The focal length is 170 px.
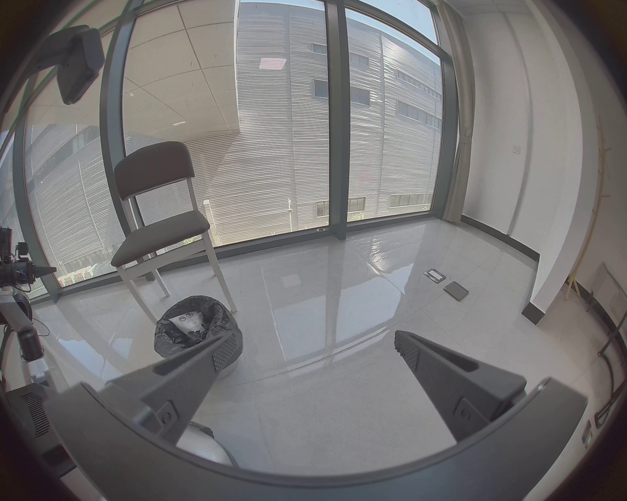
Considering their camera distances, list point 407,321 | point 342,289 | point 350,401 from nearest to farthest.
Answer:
point 350,401 → point 407,321 → point 342,289

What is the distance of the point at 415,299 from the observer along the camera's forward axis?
0.772 metres

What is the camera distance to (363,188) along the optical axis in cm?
139.8

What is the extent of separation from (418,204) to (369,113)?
119.4 centimetres

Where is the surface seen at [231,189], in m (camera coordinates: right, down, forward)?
(-0.545, -0.410, 1.031)

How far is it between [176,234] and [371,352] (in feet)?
2.674

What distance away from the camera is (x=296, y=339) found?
629 mm

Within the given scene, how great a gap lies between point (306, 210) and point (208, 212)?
718 mm

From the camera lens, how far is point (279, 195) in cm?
118.2

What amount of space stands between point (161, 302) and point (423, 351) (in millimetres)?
1190

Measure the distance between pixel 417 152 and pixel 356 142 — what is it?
2.641 feet

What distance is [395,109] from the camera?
1136 millimetres

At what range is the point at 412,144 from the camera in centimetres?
136.6

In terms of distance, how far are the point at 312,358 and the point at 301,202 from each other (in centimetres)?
105.0

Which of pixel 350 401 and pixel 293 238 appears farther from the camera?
pixel 293 238

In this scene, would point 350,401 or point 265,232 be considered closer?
point 350,401

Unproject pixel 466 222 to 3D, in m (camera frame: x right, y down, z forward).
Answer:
(1.970, -0.361, 1.670)

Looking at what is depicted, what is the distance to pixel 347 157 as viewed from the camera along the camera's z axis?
1061 millimetres

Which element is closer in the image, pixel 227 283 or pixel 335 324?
pixel 335 324

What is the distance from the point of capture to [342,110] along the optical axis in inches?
35.23

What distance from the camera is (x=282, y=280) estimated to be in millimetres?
949

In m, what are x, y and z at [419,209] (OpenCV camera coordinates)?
(1.306, -0.497, 1.826)

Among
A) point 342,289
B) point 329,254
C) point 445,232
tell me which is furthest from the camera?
point 445,232
